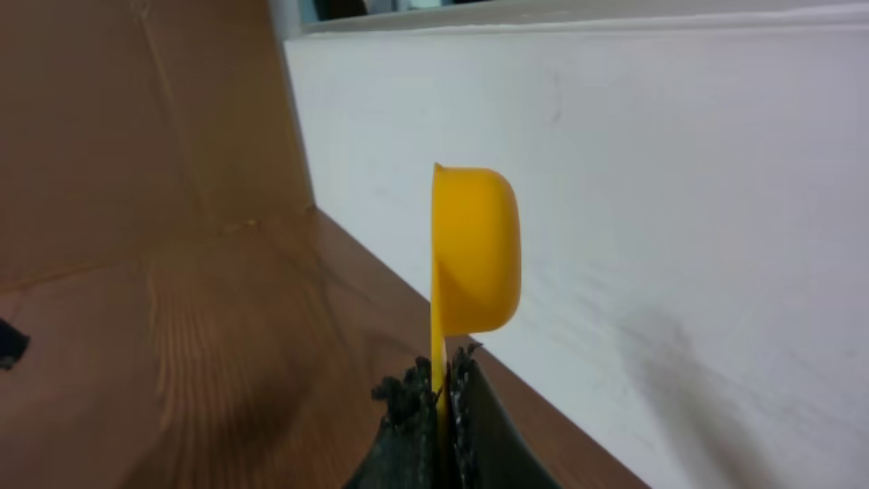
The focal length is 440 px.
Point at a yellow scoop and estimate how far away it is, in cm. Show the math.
Pixel: (475, 212)
Endpoints: (432, 278), (519, 279)
Apparent size = sqrt((519 - 432)^2 + (279 - 278)^2) = 87 px
True size: about 2.1 cm
Depth = focal length * true size / apparent size = 440 * 2.1 / 87 = 10.6 cm
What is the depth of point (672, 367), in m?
0.315
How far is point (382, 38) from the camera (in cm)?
53.1
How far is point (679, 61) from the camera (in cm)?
24.9
